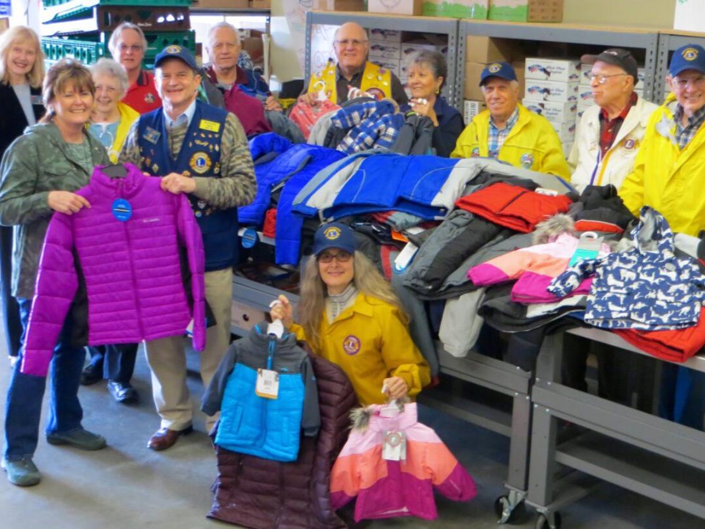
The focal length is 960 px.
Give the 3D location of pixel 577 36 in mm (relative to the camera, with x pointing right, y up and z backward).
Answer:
(1125, 1140, -4775)

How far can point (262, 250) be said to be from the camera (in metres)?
5.05

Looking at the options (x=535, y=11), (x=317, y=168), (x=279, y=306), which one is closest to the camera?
(x=279, y=306)

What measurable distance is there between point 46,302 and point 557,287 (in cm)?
194

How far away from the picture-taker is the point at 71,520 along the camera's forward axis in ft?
11.9

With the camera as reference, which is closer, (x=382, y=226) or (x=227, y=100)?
(x=382, y=226)

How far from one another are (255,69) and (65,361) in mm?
3429

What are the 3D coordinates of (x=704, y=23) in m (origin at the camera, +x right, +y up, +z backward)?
(1.60, 1.09, -4.31)

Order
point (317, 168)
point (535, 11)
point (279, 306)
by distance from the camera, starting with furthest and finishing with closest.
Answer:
point (535, 11) → point (317, 168) → point (279, 306)

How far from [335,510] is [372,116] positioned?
6.46 ft

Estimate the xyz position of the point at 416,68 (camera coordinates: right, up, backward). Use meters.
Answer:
(0.32, 0.98, -4.80)

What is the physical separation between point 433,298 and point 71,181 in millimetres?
1477

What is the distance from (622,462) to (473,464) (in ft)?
2.56

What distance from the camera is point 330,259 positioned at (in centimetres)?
370

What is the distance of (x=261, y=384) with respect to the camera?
3.55 m

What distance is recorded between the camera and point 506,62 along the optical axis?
16.3ft

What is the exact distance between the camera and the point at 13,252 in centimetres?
388

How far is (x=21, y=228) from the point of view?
12.5ft

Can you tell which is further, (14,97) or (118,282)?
(14,97)

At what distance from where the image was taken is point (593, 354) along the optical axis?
15.1ft

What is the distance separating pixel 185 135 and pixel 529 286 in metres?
1.55

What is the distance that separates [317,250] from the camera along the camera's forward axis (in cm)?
369
